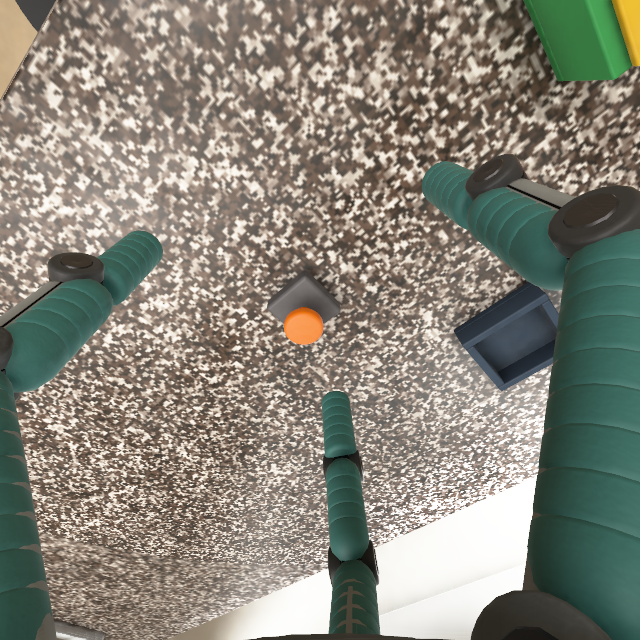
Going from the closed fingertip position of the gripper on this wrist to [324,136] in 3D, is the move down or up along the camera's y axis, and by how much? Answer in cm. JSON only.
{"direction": "up", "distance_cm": 13.2}

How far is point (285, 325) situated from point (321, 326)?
3.2 centimetres

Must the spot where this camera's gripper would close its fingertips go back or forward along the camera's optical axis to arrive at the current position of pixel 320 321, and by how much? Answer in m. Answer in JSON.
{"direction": "forward", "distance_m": 0.154}

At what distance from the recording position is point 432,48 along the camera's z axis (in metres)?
0.256

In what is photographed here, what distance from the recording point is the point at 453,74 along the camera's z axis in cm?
26.5

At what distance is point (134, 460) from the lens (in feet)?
1.628

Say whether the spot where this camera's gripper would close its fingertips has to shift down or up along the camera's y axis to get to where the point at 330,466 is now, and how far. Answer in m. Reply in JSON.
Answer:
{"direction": "down", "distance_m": 0.081}

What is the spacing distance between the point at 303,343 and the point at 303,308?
1.33 inches

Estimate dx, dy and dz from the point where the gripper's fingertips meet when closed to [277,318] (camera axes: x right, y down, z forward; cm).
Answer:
(-3.7, 1.2, 19.1)

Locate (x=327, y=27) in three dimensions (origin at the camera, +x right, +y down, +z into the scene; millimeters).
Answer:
(5, -203, 248)

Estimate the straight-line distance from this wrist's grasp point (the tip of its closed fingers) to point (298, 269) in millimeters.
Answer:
185

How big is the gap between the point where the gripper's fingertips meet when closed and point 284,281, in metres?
0.191

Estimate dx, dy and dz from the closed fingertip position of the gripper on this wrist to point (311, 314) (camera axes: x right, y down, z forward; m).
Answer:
(-0.002, 0.009, 0.150)

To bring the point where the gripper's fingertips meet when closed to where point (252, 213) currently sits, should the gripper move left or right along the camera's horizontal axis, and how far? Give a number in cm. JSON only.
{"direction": "left", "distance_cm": 5.4}

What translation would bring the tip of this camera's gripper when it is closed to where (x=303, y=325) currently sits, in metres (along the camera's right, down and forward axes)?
(-0.009, 0.018, 0.154)

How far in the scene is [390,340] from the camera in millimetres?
397

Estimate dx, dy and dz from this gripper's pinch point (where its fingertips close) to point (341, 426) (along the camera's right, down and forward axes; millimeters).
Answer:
(17, 67, 13)

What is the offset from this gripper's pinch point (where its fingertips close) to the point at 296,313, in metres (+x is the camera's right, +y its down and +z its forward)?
(-0.015, 0.008, 0.150)

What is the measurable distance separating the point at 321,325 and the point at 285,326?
0.032m

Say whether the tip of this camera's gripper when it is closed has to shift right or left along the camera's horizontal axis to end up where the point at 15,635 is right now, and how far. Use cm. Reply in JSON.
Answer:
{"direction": "left", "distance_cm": 3.4}
